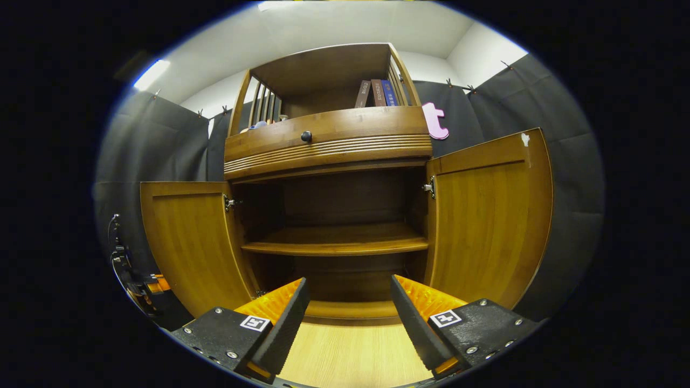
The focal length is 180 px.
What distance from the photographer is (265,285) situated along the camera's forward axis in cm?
55.2

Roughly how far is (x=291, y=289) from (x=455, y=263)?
30.5 cm

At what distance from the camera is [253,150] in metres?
0.41

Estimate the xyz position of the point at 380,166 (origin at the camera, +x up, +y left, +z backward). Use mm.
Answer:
(83, -79, -384)

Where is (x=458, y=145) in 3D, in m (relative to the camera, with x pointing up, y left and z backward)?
(0.378, -0.709, -0.875)

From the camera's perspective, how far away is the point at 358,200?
81.8cm

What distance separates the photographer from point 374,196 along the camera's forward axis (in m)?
0.81

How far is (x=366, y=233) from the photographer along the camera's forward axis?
1.954 feet

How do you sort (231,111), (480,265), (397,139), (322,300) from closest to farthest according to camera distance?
(480,265)
(397,139)
(322,300)
(231,111)

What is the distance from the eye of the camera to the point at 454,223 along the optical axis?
0.926 feet

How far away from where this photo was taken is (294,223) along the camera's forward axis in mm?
841

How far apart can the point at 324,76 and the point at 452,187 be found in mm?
806

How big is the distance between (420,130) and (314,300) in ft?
2.46

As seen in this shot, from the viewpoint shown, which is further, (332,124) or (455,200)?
(332,124)

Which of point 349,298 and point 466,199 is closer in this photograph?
point 466,199

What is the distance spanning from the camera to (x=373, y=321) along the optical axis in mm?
480

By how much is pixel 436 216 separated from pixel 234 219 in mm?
572

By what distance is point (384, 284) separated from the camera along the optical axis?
674mm

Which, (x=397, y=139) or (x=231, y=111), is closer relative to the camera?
(x=397, y=139)

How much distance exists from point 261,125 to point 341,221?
1.952 feet

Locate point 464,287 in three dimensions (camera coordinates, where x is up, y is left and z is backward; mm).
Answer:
(-186, -217, -219)

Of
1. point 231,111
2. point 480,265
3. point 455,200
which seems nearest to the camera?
point 480,265

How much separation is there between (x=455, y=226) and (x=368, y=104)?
0.61 metres
